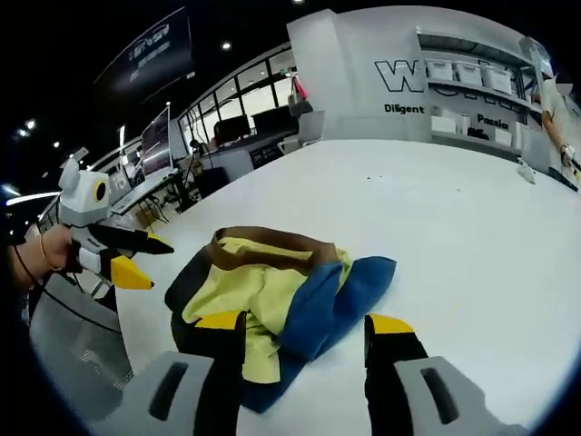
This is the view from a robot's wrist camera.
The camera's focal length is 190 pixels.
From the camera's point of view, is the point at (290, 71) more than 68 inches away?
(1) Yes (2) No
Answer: 1
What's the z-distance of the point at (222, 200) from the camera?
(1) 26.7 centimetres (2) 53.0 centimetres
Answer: 2
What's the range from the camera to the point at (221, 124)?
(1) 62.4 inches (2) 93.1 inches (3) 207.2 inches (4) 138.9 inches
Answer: 2
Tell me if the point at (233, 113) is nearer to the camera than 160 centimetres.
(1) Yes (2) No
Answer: 2
